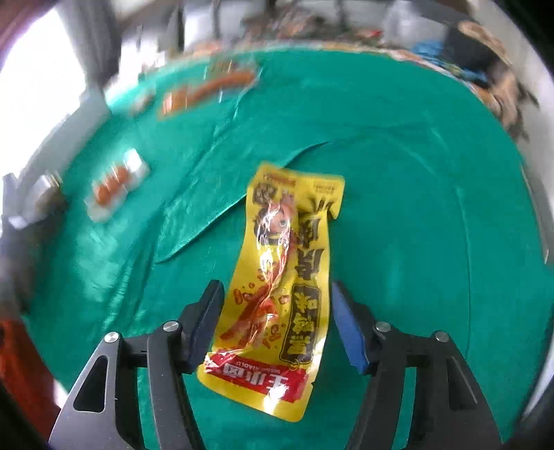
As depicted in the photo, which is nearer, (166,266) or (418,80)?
(166,266)

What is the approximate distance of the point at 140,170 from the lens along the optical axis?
0.577 ft

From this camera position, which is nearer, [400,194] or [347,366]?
[347,366]

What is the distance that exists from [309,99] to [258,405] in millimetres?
264

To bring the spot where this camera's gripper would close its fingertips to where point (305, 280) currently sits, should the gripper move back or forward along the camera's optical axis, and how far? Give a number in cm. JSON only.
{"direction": "back", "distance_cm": 2.3}

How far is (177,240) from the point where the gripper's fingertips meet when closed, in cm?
7.3

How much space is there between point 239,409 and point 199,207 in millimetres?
132

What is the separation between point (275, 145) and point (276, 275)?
110mm

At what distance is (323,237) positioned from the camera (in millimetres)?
118

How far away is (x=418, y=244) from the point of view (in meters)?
0.114

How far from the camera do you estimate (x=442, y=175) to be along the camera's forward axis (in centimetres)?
13.8

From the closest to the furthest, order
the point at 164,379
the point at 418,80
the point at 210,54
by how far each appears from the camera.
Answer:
1. the point at 164,379
2. the point at 418,80
3. the point at 210,54

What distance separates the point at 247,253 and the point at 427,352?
101 mm

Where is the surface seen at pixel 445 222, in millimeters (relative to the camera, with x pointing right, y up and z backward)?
(125, 5, -118)

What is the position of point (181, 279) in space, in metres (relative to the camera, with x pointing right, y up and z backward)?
(-0.057, -0.031, -0.120)

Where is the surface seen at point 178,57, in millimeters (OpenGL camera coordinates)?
(-374, 669, -569)

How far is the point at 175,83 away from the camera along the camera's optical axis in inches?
11.64

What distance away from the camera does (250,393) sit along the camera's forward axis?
0.080 meters

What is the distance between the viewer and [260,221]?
0.121 m

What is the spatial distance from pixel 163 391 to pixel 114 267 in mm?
128

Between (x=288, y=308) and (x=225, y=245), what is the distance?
0.055 metres

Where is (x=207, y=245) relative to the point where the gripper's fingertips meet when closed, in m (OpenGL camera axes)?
(-0.043, 0.026, -0.001)

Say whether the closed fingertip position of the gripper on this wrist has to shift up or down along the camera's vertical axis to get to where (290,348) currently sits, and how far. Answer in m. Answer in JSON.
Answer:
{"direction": "down", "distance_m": 0.021}

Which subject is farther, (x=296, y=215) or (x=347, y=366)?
(x=296, y=215)

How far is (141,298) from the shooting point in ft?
0.379

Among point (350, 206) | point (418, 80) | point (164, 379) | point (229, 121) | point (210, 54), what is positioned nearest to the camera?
point (164, 379)

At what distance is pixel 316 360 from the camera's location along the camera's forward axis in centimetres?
8.7
